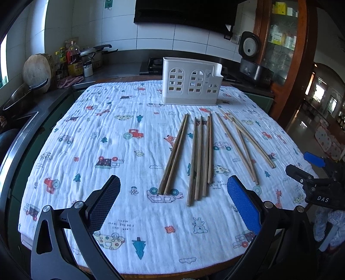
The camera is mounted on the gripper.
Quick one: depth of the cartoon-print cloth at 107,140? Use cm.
Looks like 27.1 cm.

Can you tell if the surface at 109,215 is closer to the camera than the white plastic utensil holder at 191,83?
yes

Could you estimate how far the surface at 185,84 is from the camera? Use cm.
Looks like 37.6 cm.

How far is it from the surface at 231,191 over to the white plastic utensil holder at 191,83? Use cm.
Estimated: 34.7 cm.

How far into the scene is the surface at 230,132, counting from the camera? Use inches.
Approximately 13.0 in.

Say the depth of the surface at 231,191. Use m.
Close to 0.103 m.

